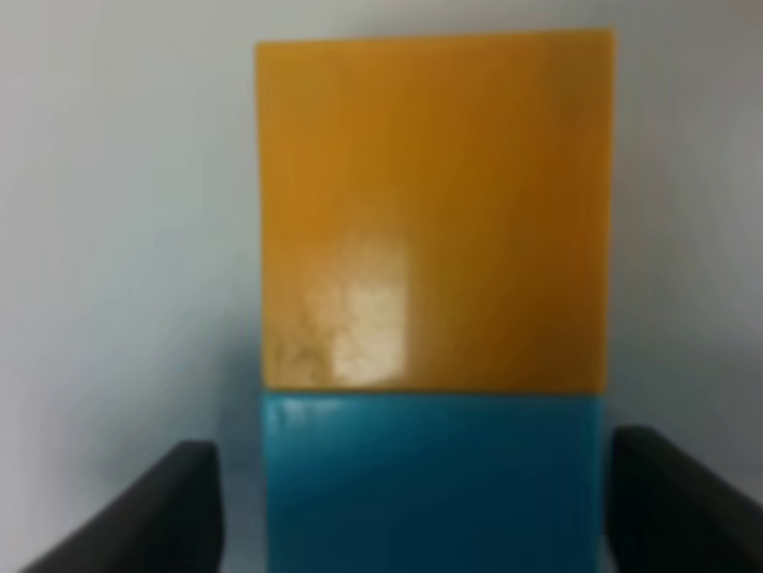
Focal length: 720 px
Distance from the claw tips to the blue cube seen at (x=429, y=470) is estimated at 2.7cm.
